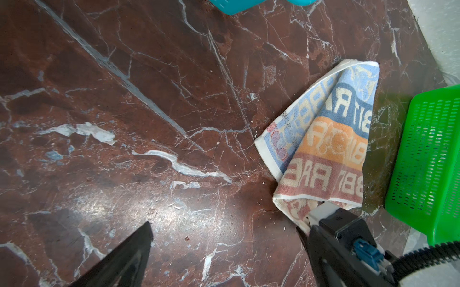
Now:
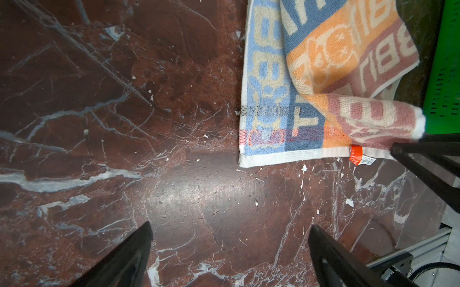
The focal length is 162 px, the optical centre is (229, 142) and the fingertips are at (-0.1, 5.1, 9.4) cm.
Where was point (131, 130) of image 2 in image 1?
[238, 151]
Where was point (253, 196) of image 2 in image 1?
[283, 222]
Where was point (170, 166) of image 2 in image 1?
[248, 181]
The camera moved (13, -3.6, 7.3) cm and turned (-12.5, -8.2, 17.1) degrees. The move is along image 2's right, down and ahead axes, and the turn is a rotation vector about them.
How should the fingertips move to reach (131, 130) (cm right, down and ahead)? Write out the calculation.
Same point in image 1: (238, 151)
Lens distortion: small
Corrected for the turn = (238, 151) rotated by (12.5, 8.2, -17.1) degrees = (259, 109)
Shift in x = 259 - 131 = 128 px
Pixels from centre = 259 - 229 = 30 px
Depth = (focal length * move right - pixels from centre * move ahead) / shift = (162 * 13 - 30 * 7.3) / 128 = (2106 - 219) / 128 = 1887 / 128 = 14.7 cm
Right of the camera = (x - centre x) * depth / focal length = (131 - 229) * 14.7 / 162 = -8.9 cm
Down from the camera = (y - centre y) * depth / focal length = (130 - 142) * 14.7 / 162 = -1.1 cm
From the fingertips = (right, down, depth) - fingertips = (-8.9, -1.1, 14.7) - (-0.1, 5.1, 9.4) = (-8.8, -6.2, 5.3) cm
Between the fingers? no
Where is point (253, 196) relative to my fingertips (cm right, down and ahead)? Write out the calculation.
Same point in image 1: (283, 222)
Lens distortion: small
Corrected for the turn = (283, 222) rotated by (12.5, 8.2, -17.1) degrees = (322, 164)
Shift in x = 322 - 253 = 69 px
Pixels from centre = 322 - 229 = 93 px
Depth = (focal length * move right - pixels from centre * move ahead) / shift = (162 * 13 - 93 * 7.3) / 69 = (2106 - 678.9) / 69 = 1427.1 / 69 = 20.7 cm
Right of the camera ≈ 3.0 cm
Down from the camera ≈ 6.5 cm
From the fingertips = (right, down, depth) - fingertips = (3.0, 6.5, 20.7) - (-0.1, 5.1, 9.4) = (3.1, 1.4, 11.3) cm
Between the fingers? no
